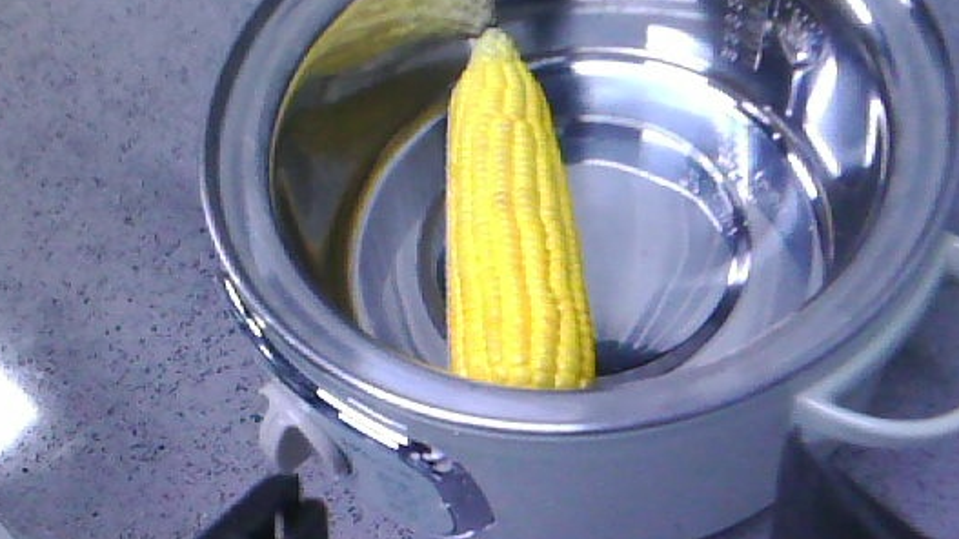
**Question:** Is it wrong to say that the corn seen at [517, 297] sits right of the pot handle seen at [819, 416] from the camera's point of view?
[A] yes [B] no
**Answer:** [A] yes

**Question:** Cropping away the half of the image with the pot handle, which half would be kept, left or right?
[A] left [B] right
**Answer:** [A] left

